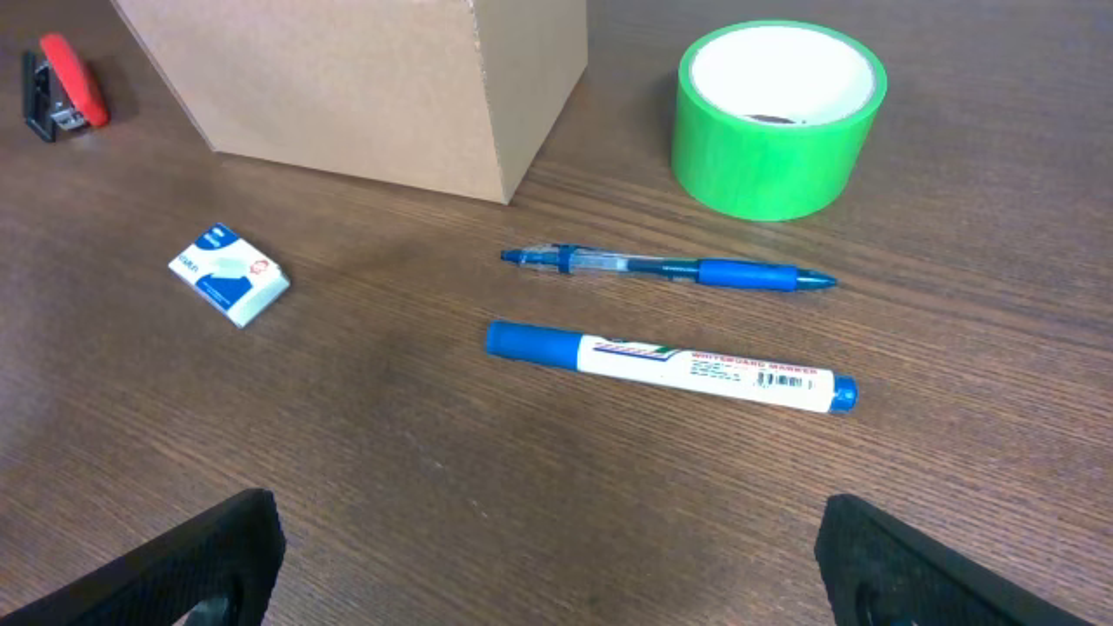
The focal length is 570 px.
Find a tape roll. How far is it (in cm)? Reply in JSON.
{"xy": [783, 80], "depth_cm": 29.1}
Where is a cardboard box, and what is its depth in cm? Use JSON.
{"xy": [404, 93], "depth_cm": 24.6}
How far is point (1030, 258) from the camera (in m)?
0.242
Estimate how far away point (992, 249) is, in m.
0.246
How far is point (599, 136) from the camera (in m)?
0.315
